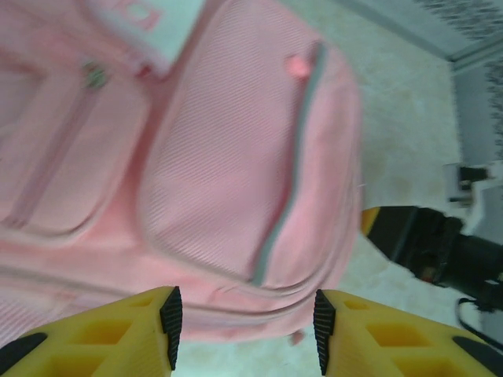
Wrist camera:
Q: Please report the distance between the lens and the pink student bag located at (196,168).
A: Around 19.9 cm
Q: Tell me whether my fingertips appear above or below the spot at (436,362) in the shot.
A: Above
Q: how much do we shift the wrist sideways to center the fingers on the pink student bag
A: Left: 3.3 cm
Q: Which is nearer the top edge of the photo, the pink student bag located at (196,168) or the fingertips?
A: The pink student bag located at (196,168)
